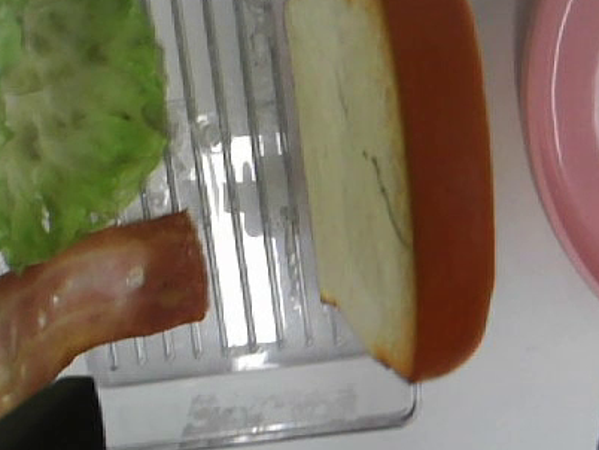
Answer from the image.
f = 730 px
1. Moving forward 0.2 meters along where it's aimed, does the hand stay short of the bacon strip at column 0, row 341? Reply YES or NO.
NO
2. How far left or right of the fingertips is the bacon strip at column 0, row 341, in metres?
left: 0.107
